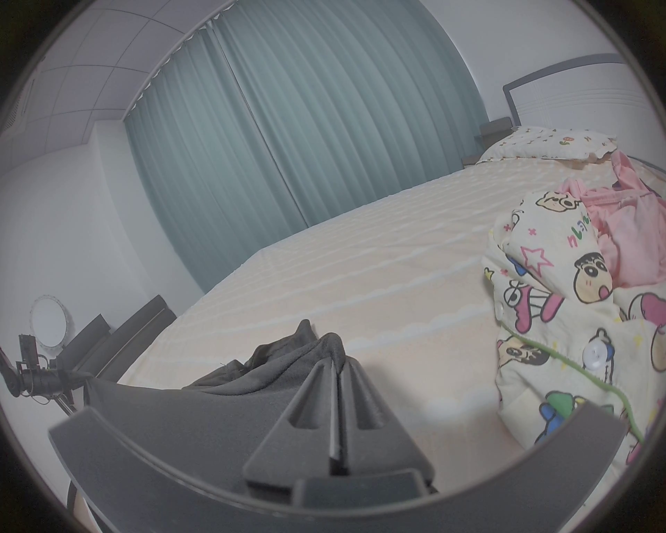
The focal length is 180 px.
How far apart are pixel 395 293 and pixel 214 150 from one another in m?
1.858

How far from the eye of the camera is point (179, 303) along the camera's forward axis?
1.679m

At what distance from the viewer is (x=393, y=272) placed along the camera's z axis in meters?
0.260

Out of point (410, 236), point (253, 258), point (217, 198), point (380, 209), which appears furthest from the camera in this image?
point (217, 198)

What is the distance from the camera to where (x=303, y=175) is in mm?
1265

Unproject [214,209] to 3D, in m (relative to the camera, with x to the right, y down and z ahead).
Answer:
(-1.155, -0.554, 1.512)

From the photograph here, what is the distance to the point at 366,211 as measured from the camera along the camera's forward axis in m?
0.782

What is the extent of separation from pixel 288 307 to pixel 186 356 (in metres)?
0.257

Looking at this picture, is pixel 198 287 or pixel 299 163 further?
pixel 198 287

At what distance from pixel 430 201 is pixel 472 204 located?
17.5 centimetres

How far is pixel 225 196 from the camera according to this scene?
1440 mm

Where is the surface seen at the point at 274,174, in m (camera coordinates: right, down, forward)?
(-0.460, -0.730, 1.299)

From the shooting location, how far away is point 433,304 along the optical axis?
174mm

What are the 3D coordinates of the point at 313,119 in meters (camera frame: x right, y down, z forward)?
(-0.136, -1.050, 1.064)

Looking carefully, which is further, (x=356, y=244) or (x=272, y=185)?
(x=272, y=185)

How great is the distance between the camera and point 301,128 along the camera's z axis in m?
1.103

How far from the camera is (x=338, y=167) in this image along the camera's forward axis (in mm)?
1209

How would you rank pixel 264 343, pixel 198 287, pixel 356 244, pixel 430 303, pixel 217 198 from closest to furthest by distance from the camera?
pixel 430 303
pixel 264 343
pixel 356 244
pixel 217 198
pixel 198 287

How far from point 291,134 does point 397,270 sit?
137.1cm

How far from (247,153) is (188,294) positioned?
1755 mm

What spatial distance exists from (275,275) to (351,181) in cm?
102.7

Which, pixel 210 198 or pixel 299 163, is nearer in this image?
pixel 299 163

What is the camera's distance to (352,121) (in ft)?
3.429
